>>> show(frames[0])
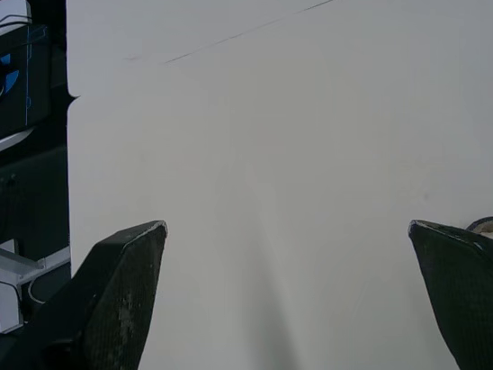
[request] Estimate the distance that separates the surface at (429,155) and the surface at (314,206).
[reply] Approximately 0.076 metres
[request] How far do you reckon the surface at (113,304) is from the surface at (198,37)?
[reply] Approximately 0.306 metres
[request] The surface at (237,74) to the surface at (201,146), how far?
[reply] Approximately 0.074 metres
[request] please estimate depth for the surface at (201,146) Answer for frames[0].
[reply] Approximately 0.260 metres
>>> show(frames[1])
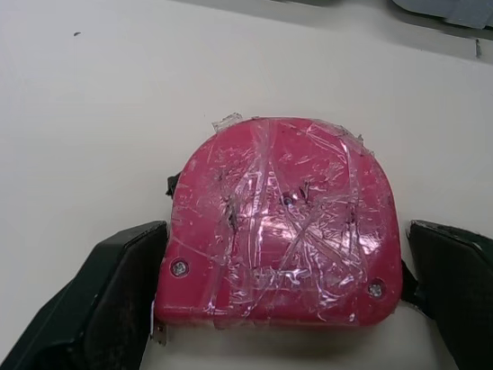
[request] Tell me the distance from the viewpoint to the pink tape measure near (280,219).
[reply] Approximately 0.081 metres
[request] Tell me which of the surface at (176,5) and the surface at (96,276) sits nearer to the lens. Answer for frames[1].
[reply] The surface at (96,276)
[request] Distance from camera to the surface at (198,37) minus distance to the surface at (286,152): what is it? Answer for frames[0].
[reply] Approximately 0.090 metres
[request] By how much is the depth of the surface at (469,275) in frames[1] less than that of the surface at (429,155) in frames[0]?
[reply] 0.137 metres
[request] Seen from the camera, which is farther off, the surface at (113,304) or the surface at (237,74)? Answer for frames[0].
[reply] The surface at (237,74)
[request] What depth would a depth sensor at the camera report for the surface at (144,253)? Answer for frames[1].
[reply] Approximately 0.083 metres
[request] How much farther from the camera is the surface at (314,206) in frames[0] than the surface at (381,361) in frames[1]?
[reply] 0.128 metres
